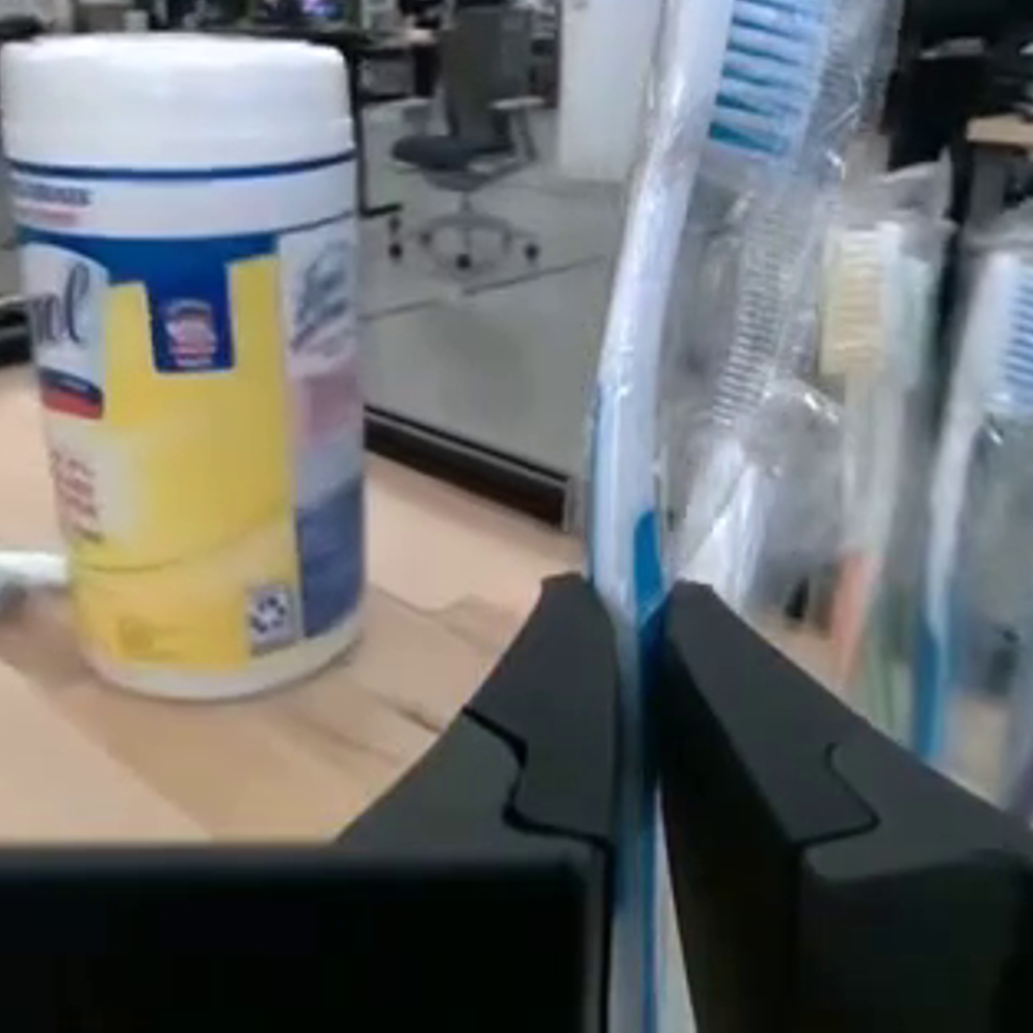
Query: What is the real-world size of the white cap at its longest (centimeters)? Tell me briefly.
Result: In the real world, the longest dimension of the white cap is about 10.1 centimetres.
Query: How much is the width of the white cap (centimeters)? Tell me briefly.
Result: Side to side, the width of the white cap is about 3.9 centimetres.
Query: Estimate how far from the lens the white cap is. Use centimeters. Tell me briefly.
Result: The white cap sits 29.8 centimetres from the camera.
